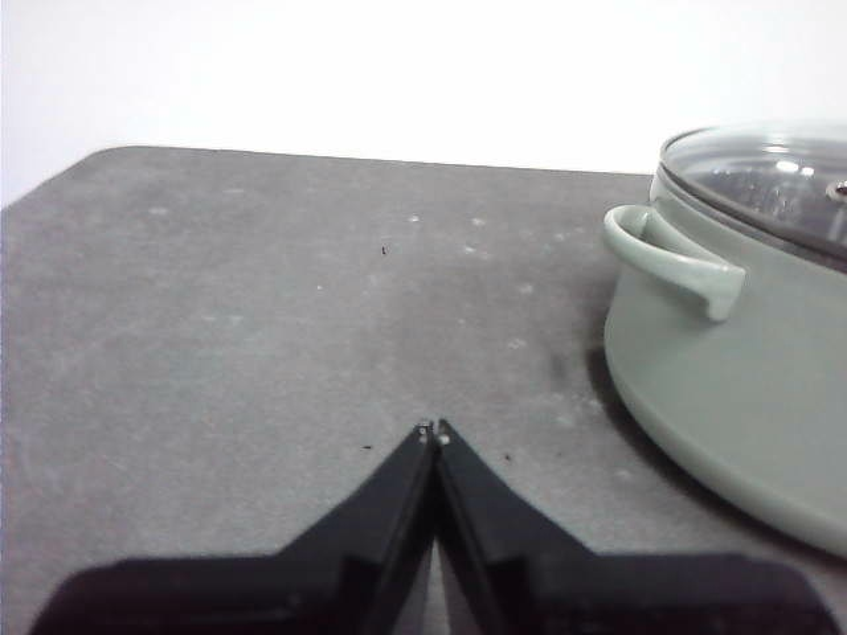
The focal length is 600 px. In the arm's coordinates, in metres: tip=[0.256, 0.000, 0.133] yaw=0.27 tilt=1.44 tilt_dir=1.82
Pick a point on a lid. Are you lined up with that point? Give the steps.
Lid: at (792, 179)
Spot straight below the gripper: below the picture
Offset right in the picture ≈ 0.213 m
Offset up in the picture ≈ 0.249 m
Picture right, in the arm's axes = (cos(yaw), sin(yaw)) = (cos(0.27), sin(0.27)) = (0.964, 0.267)
Picture up, in the arm's axes = (-sin(yaw), cos(yaw)) = (-0.267, 0.964)
Move = offset right × picture right + offset up × picture up = 0.213 × (0.964, 0.267) + 0.249 × (-0.267, 0.964) = (0.139, 0.297) m
New position = tip + move = (0.256, 0.000) + (0.139, 0.297) = (0.395, 0.297) m
Distance to move = √(0.139² + 0.297²) = 0.328 m
Lined up (within 0.02 m)? 0.328 ≥ 0.02, so no
